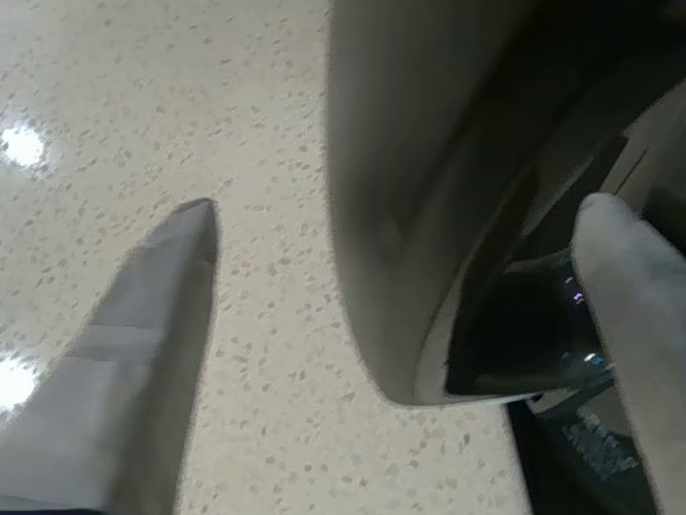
Input: Who is nearer to the camera, the spot at pixel <183, 125> or the spot at pixel <327, 409>?
[1] the spot at pixel <183, 125>
[2] the spot at pixel <327, 409>
Output: 2
Input: Which of the spot at pixel <356, 435> and the spot at pixel <260, 135> is the camera farther from?
[1] the spot at pixel <356, 435>
[2] the spot at pixel <260, 135>
Output: 2
Input: From the spot at pixel <260, 135>, how far is the spot at pixel <327, 409>?
[1] 0.128 metres
[2] 0.061 metres
Output: 1
Input: Less than 0.1 metres from the camera: is that where the spot at pixel <247, 461> is?
[1] Yes
[2] No
Output: 2
Input: What's the depth to the spot at pixel <376, 433>?
[1] 0.348 metres
[2] 0.685 metres
[3] 0.248 metres
[4] 0.488 metres
Output: 3
Input: How far from the camera would you say the spot at pixel <321, 274> is?
[1] 0.537 metres
[2] 0.275 metres
Output: 2
